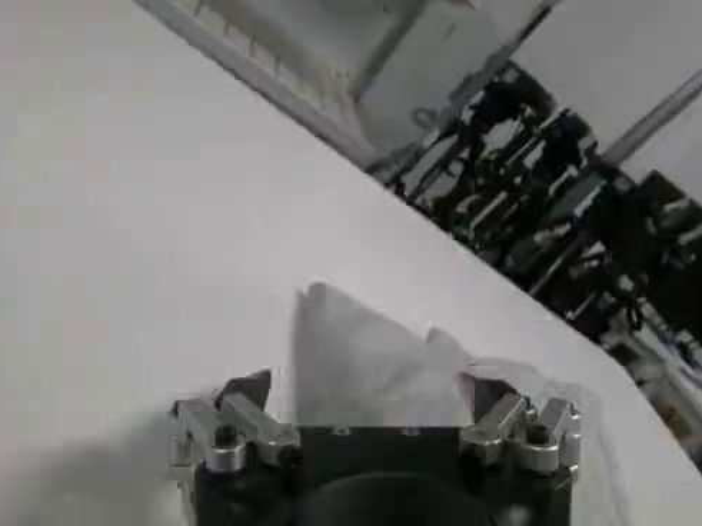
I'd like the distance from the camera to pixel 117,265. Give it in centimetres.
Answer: Depth: 23.1 centimetres.
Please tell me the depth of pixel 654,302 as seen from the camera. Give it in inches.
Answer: I'd say 69.6 inches.
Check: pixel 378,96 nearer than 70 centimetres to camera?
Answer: no
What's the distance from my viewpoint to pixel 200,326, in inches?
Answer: Its depth is about 9.5 inches.
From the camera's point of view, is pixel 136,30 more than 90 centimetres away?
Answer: no
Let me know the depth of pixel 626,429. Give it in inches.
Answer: Maybe 25.1 inches.
